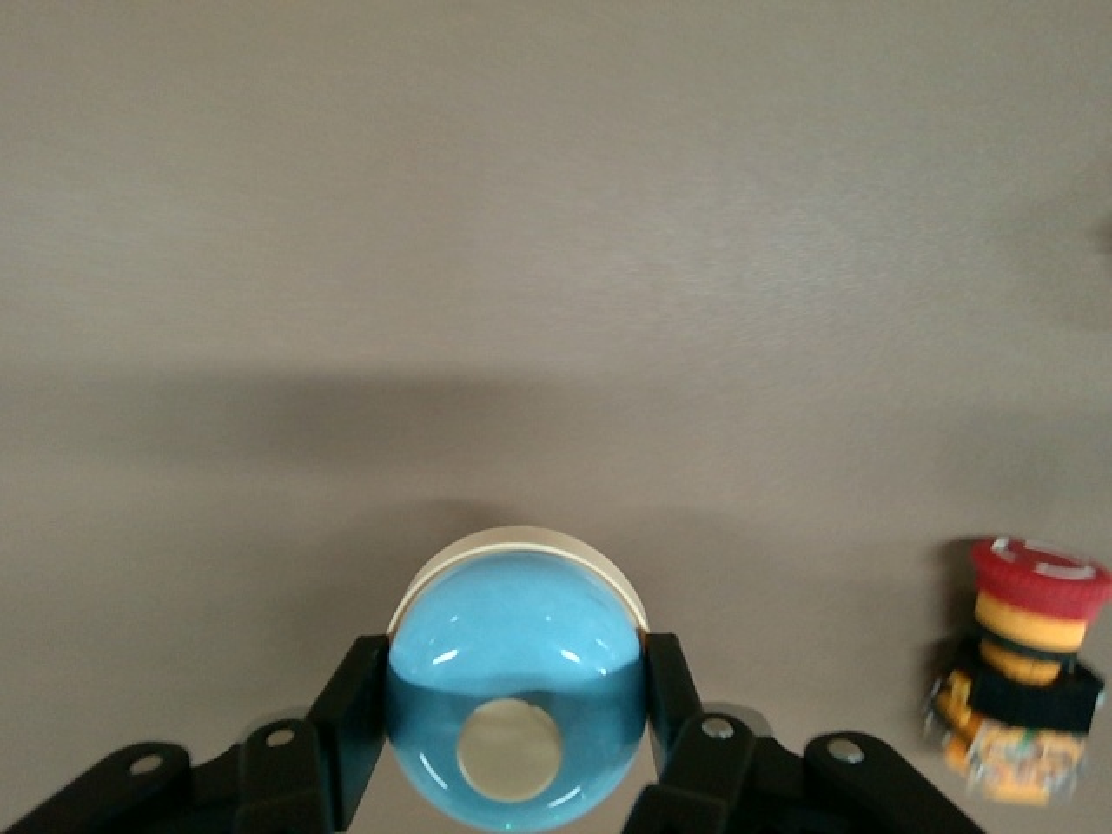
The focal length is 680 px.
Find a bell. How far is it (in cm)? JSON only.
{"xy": [516, 704], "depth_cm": 12.3}
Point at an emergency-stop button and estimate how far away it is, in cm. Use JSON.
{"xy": [1024, 669], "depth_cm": 20.5}
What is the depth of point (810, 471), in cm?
22.2
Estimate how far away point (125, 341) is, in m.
0.217
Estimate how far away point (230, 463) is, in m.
0.221
